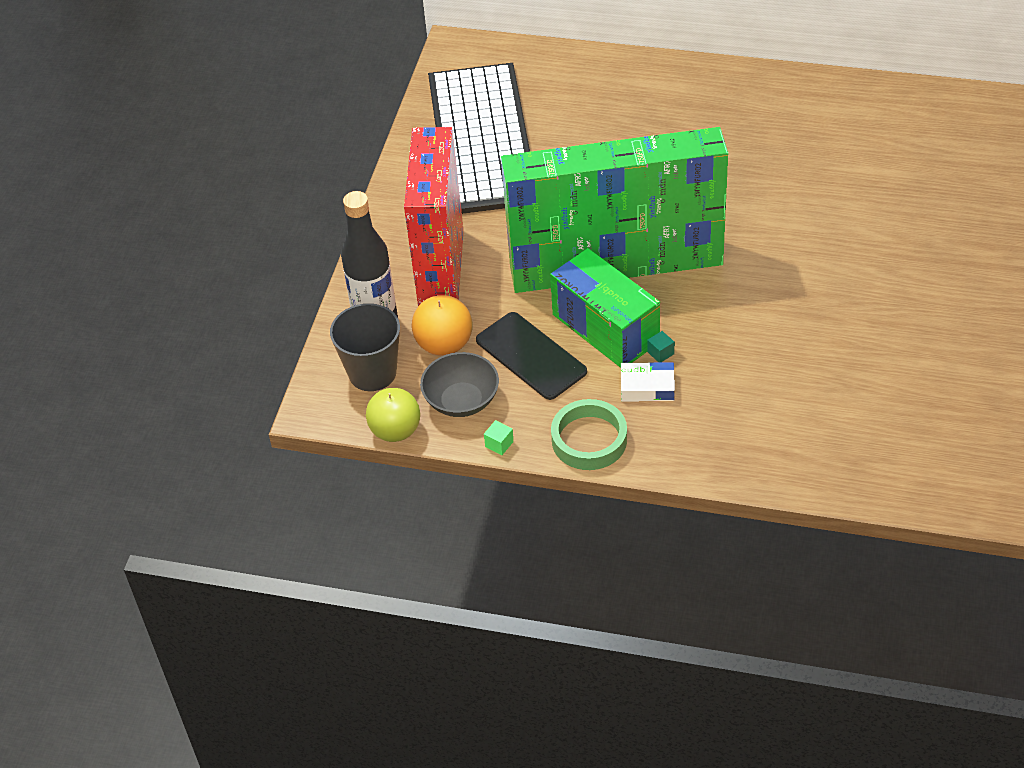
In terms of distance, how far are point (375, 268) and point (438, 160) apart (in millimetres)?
166

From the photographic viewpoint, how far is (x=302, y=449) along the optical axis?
232.3 cm

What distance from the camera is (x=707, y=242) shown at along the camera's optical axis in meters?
2.422

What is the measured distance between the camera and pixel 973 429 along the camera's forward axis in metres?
2.254

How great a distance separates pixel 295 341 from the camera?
3.368m

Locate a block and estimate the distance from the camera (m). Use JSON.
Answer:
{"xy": [498, 437], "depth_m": 2.255}

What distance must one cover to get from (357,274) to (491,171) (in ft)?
1.174

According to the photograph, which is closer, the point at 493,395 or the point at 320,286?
the point at 493,395

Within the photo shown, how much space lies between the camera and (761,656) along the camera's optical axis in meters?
2.874

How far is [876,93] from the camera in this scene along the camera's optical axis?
8.754ft

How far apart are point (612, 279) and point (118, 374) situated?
4.326ft

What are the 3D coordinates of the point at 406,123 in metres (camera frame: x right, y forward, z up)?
(-0.156, 2.684, 0.386)

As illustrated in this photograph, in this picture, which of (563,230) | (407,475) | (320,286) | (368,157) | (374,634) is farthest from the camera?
(368,157)

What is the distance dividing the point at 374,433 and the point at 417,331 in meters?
0.158

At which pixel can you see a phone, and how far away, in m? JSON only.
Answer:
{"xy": [531, 355], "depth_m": 2.364}

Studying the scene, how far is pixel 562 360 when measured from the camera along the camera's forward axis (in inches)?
92.71

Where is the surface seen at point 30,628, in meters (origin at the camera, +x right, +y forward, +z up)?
(-0.794, 2.988, -0.403)

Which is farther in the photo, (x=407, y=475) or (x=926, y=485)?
(x=407, y=475)

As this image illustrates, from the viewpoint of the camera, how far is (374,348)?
7.804 feet
